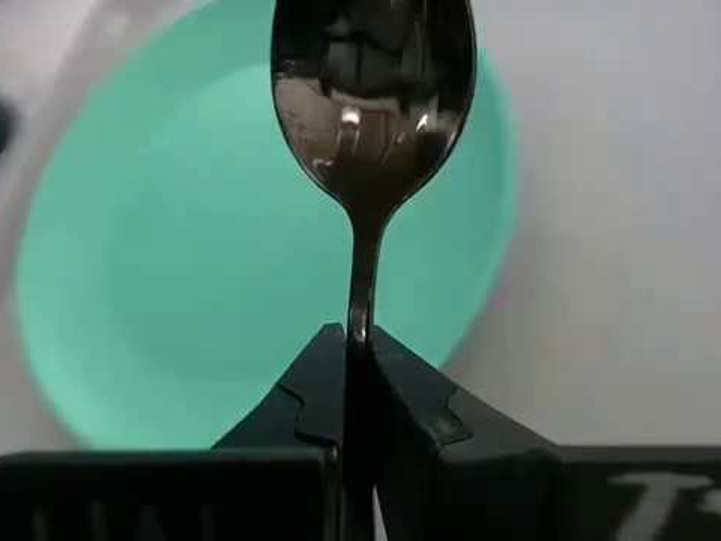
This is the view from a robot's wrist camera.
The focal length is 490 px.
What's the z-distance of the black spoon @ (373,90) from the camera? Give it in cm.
9.1 centimetres.
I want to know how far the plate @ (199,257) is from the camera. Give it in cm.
22.7 centimetres.
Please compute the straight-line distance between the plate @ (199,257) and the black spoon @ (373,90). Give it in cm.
15.9 centimetres.
